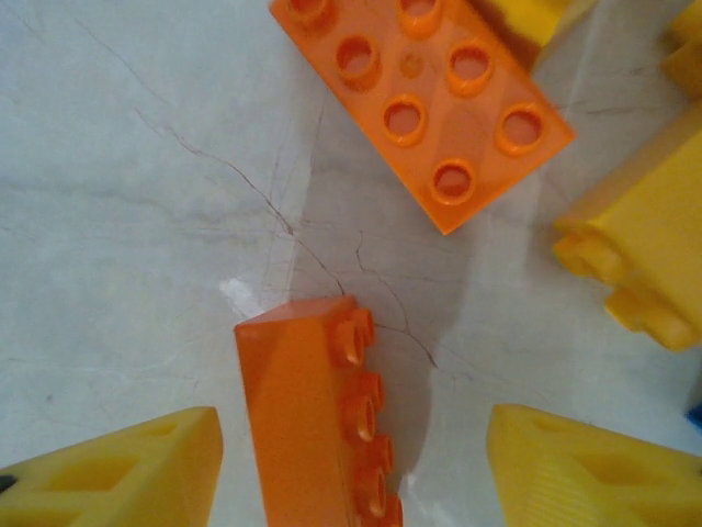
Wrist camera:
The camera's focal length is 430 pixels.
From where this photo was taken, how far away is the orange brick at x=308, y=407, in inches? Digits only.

3.3

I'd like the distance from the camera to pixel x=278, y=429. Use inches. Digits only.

3.4

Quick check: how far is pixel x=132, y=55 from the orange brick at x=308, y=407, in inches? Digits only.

4.3

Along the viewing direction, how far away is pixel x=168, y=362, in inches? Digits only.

5.0

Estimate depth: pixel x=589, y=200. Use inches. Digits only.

3.5

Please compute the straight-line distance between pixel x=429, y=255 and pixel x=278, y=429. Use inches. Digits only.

2.1

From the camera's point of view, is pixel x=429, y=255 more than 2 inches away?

Yes

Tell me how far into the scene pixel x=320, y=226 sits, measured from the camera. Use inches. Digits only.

4.5

